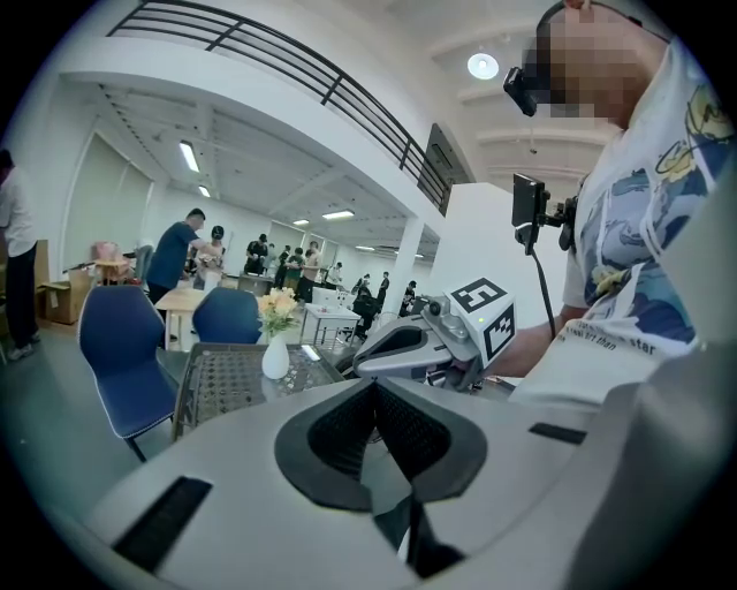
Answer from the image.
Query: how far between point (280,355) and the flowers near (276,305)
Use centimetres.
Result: approx. 20 cm
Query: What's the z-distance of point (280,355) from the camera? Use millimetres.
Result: approx. 592 mm
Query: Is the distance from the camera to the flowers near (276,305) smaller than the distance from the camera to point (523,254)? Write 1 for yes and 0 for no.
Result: 1
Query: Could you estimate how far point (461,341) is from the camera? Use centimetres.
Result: approx. 17 cm
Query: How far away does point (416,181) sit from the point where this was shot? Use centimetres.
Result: approx. 293 cm
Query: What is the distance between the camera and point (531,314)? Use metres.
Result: approx. 2.40 m
